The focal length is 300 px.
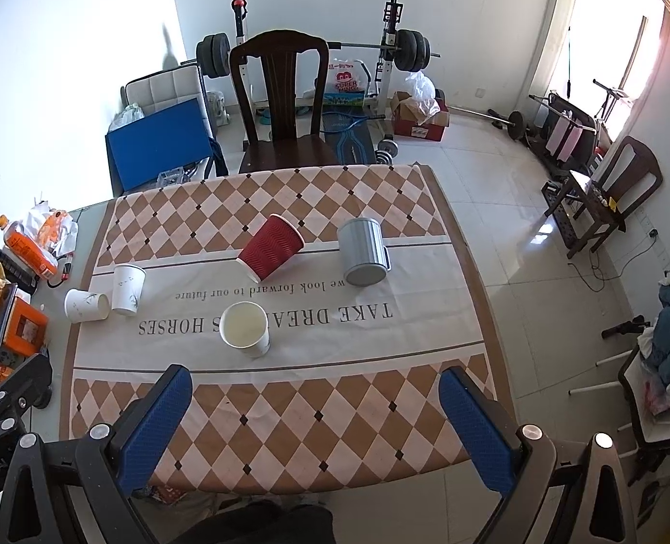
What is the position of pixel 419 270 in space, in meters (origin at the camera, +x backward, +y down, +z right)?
(-0.596, -0.005, 0.173)

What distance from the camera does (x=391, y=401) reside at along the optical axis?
0.460 m

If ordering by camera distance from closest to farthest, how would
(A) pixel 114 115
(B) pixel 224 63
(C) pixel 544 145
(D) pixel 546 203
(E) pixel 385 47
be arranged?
(A) pixel 114 115 < (B) pixel 224 63 < (E) pixel 385 47 < (D) pixel 546 203 < (C) pixel 544 145

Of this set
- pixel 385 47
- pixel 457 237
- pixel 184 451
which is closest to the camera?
pixel 184 451

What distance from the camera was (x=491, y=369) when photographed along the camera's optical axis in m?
0.492

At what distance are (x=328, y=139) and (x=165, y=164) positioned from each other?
1014mm

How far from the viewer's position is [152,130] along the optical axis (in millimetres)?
1023

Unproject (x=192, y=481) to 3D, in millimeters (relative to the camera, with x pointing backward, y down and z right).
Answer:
(-359, 345, -228)

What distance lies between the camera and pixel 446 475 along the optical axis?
934 mm

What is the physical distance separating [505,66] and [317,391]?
3059 millimetres

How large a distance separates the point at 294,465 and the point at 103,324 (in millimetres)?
482

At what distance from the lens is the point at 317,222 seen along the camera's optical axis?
64.4cm

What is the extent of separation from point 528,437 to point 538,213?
230.9cm

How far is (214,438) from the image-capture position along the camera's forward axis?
406 mm

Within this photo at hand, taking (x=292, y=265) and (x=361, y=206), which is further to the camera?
(x=361, y=206)

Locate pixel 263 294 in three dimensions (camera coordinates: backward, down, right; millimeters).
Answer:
(-549, 42, -134)

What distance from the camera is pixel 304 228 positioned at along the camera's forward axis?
2.083ft

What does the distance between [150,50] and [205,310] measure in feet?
5.755

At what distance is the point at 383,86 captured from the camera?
6.468 ft

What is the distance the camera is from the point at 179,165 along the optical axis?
1139 mm

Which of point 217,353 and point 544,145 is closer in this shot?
point 217,353

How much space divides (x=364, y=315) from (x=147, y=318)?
426 mm

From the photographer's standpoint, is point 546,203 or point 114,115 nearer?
point 114,115
